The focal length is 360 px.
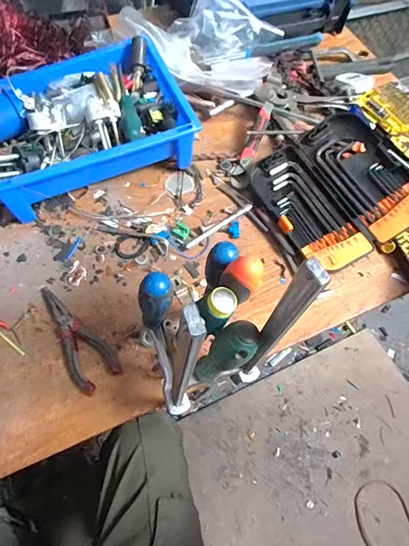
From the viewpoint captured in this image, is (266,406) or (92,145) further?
(266,406)

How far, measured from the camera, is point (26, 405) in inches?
17.21

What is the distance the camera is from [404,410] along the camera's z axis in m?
1.143

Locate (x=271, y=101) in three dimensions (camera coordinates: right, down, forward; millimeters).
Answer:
(117, -300, 623)

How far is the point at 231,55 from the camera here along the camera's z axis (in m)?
0.685

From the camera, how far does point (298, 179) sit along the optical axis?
0.567 meters

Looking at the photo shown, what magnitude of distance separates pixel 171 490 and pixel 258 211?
45.4 centimetres

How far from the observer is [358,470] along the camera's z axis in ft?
3.428

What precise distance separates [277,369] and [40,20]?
1096mm

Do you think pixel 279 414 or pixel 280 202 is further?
pixel 279 414

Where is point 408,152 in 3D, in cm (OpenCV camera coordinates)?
(35.2, -20.7, 61.4)

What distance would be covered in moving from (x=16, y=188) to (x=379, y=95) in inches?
25.70

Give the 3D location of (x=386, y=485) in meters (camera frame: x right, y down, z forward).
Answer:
(0.524, 0.612, 1.027)

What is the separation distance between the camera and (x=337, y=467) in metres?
1.043

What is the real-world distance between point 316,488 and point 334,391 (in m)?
0.285

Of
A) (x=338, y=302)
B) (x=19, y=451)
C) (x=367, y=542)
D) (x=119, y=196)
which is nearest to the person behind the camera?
(x=19, y=451)

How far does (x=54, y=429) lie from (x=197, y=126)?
1.463 feet

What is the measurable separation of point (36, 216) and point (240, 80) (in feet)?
1.423

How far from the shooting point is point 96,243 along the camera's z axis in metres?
0.536

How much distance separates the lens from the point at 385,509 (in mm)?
1000

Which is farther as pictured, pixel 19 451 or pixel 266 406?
pixel 266 406

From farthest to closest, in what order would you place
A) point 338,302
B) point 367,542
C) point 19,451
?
point 367,542, point 338,302, point 19,451

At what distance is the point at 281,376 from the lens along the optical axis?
116.4cm
